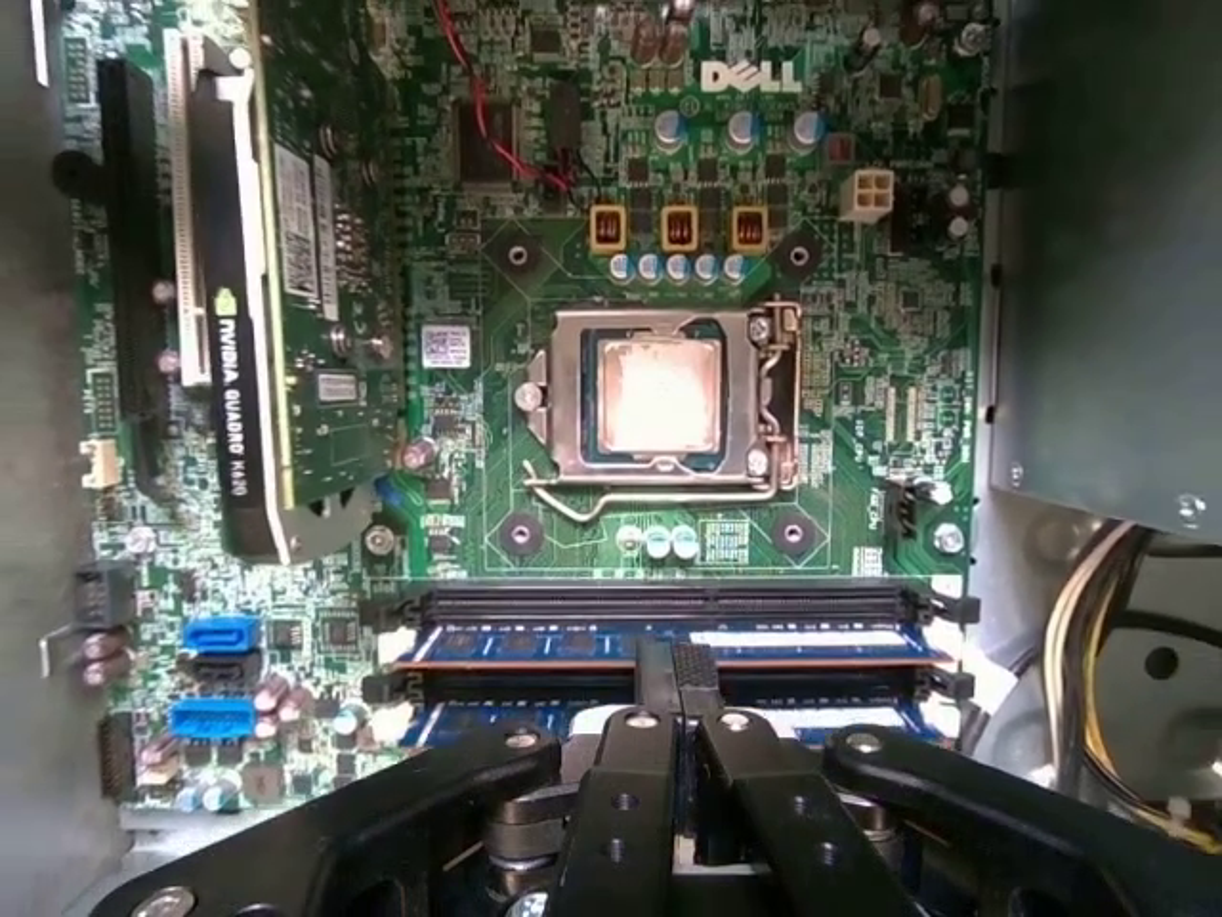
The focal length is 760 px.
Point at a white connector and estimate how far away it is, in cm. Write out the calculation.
Pixel: (867, 191)
Edge pixels: (841, 195), (894, 195)
Size in the image = 894 − 841 = 53 px
Real size ≈ 1.3 cm
Depth = focal length × real size ÷ size in the image = 760 × 1.3 ÷ 53 = 18.6 cm
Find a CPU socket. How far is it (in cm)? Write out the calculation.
Pixel: (659, 400)
Edge pixels: (524, 413), (795, 410)
Size in the image = √((795 − 524)² + (413 − 410)²) = 271 px
Real size ≈ 7.3 cm
Depth = focal length × real size ÷ size in the image = 760 × 7.3 ÷ 271 = 20.5 cm
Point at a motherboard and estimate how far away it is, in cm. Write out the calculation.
Pixel: (541, 291)
Edge pixels: (84, 405), (974, 405)
Size in the image = 974 − 84 = 890 px
Real size ≈ 24.4 cm
Depth = focal length × real size ÷ size in the image = 760 × 24.4 ÷ 890 = 20.8 cm
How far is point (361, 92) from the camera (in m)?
0.173
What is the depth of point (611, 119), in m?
0.198
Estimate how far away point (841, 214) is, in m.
0.198
